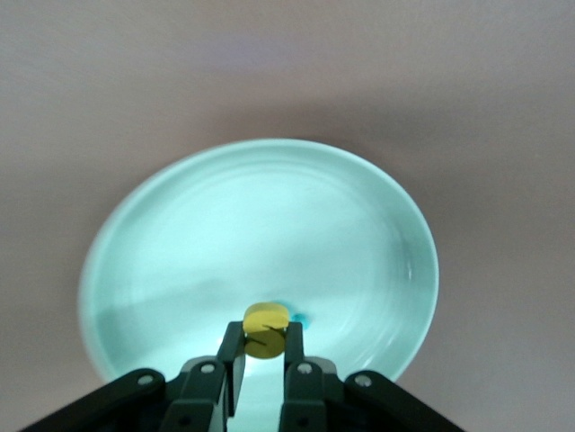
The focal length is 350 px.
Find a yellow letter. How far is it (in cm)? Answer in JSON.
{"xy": [266, 327], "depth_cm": 14.9}
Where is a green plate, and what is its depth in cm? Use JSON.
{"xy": [269, 225], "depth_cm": 19.8}
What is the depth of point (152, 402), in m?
0.105
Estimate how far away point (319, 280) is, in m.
0.215
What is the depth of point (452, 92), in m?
0.191
